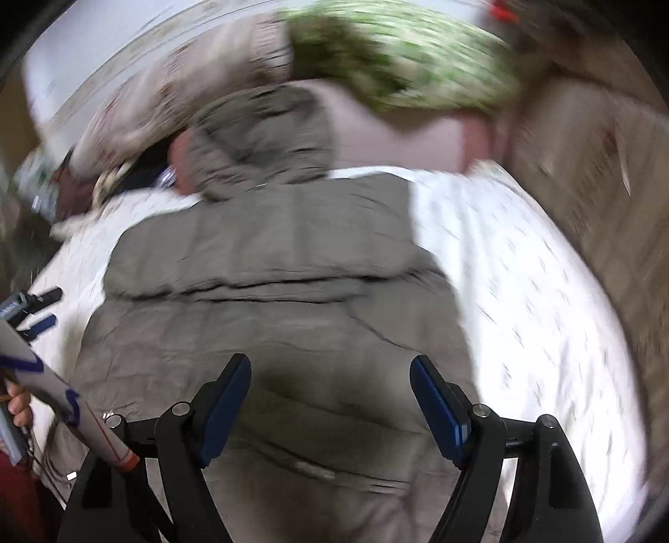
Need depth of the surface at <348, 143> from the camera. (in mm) 473 mm.
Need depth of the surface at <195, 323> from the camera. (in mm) 264 mm.
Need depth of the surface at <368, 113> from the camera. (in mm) 440 mm.
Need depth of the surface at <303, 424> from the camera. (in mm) 180 mm.
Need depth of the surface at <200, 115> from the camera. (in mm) 366 mm.
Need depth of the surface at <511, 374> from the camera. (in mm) 202 mm.
